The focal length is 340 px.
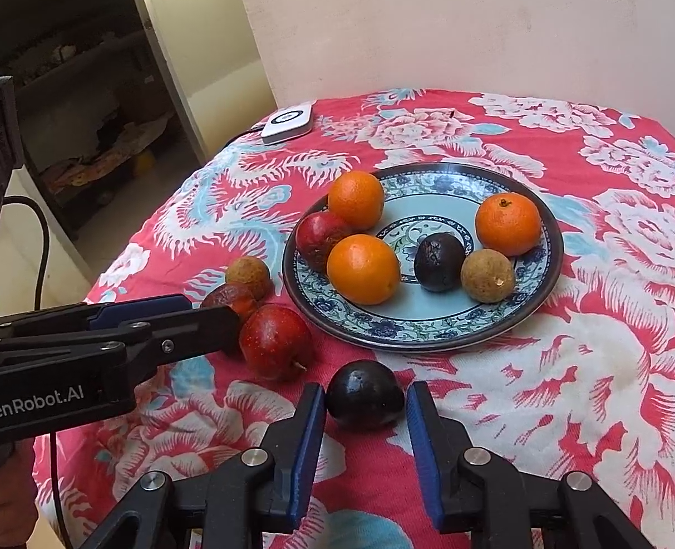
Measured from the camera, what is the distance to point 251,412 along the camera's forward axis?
0.458ft

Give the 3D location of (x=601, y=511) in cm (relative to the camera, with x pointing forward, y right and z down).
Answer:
(4.3, 5.6, 5.0)

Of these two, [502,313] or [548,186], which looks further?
[548,186]

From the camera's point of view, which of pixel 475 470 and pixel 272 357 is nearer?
pixel 475 470

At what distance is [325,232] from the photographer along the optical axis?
169 mm

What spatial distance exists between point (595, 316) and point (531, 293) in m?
0.04

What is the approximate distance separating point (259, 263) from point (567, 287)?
0.16m

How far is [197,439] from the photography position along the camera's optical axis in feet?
0.45

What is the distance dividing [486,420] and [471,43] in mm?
419

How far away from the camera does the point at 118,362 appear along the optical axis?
0.08 meters

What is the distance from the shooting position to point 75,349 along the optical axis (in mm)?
73

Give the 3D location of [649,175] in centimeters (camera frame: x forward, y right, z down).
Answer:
(19.2, 26.1, -9.4)

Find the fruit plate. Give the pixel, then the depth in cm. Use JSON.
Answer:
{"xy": [546, 287], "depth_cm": 12.8}

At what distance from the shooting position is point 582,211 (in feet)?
0.58

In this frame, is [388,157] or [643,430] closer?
[643,430]

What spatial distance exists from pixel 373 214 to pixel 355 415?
0.12 m

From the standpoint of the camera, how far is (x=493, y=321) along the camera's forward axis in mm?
131

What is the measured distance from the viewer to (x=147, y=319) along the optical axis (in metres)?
0.11
